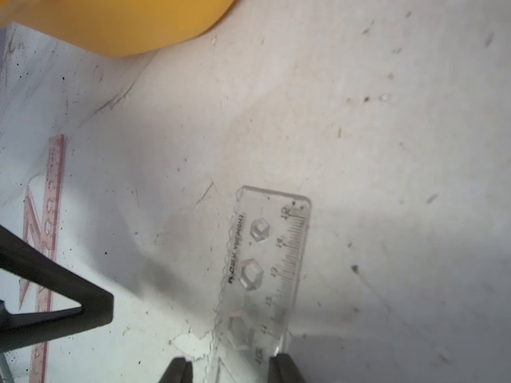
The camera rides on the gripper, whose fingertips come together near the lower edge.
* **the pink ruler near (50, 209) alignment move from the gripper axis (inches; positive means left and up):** 6, -1
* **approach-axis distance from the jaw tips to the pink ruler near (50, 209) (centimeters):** 16
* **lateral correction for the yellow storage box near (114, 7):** left
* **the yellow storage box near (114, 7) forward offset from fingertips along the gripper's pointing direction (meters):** 0.07
